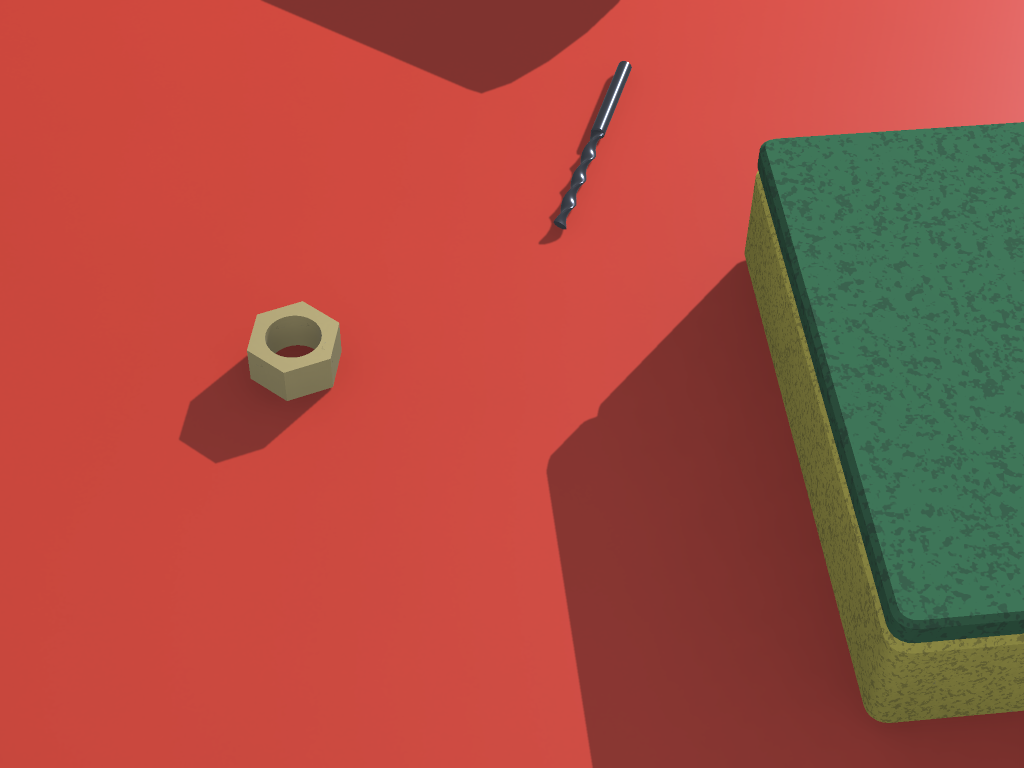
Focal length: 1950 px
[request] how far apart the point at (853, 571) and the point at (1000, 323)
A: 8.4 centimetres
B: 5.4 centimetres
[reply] B
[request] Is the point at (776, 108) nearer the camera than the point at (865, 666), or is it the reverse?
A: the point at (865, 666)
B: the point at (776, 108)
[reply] A
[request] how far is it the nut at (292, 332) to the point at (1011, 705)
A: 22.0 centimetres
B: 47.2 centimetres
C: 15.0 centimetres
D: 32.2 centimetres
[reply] C
